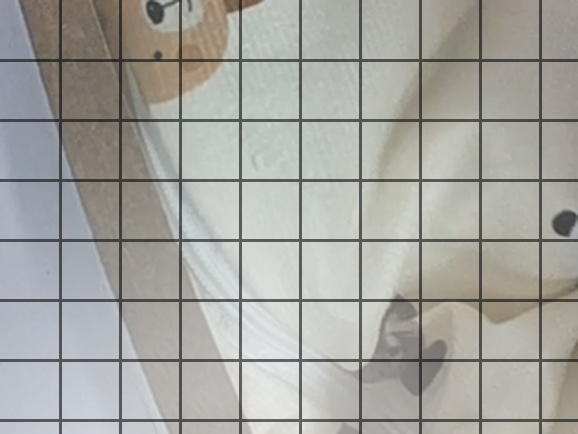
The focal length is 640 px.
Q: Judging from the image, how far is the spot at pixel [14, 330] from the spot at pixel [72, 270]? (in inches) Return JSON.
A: {"result_in": 1.3}
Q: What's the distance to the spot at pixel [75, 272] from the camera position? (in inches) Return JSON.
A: {"result_in": 9.3}
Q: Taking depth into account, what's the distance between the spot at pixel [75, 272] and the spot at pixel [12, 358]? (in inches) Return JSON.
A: {"result_in": 1.7}
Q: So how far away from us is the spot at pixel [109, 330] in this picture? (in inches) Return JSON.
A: {"result_in": 9.3}
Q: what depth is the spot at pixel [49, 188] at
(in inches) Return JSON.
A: {"result_in": 9.4}
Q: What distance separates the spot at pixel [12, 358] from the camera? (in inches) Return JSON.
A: {"result_in": 8.8}
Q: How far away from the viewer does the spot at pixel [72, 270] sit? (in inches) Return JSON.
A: {"result_in": 9.3}
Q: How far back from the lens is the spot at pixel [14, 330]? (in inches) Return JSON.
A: {"result_in": 8.9}
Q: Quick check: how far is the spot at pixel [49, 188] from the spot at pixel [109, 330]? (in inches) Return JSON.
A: {"result_in": 2.4}
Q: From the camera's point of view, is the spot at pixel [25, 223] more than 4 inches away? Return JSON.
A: {"result": true}
